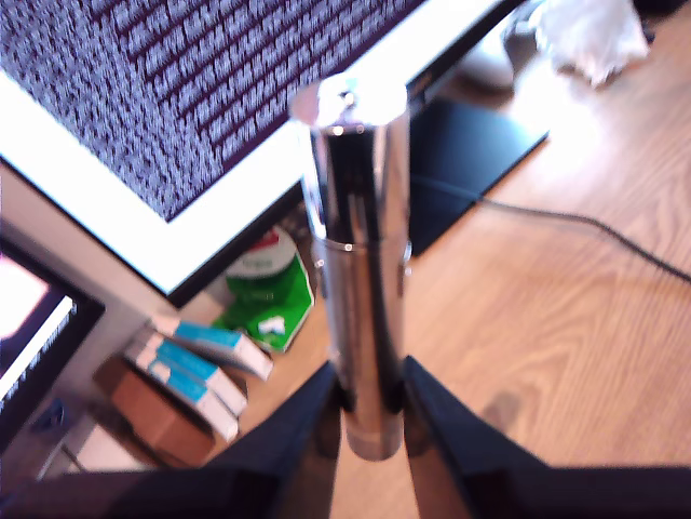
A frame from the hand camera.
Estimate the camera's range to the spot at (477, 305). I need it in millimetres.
399 mm from the camera.
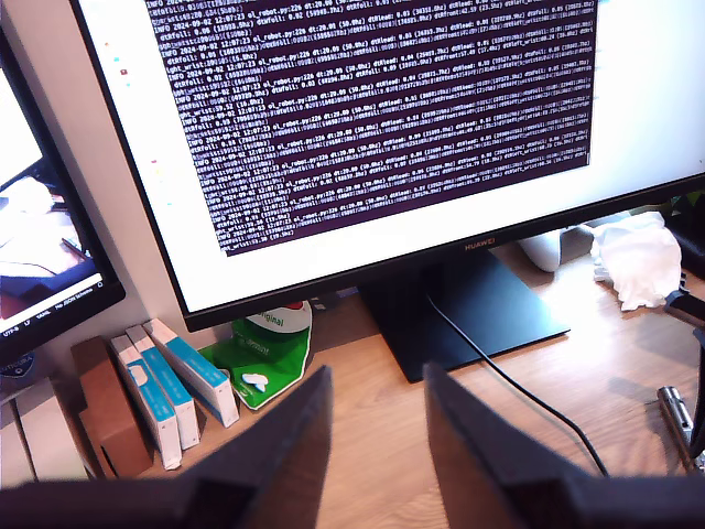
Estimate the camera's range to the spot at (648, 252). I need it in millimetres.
571 mm from the camera.
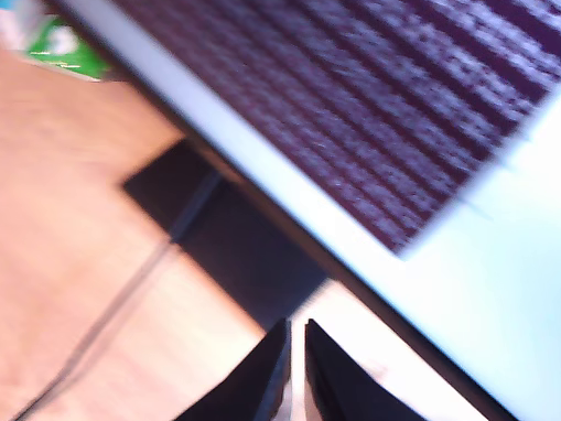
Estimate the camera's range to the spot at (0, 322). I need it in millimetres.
375 mm from the camera.
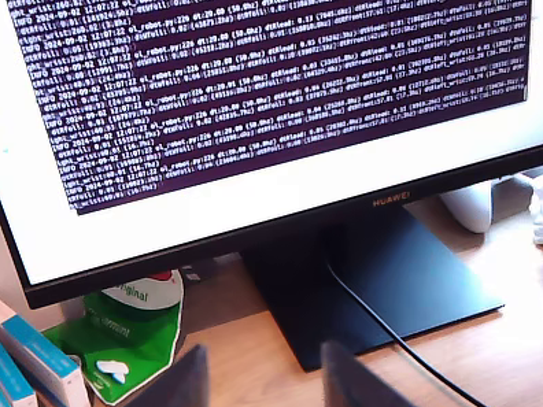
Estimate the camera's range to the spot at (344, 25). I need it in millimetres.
426 mm from the camera.
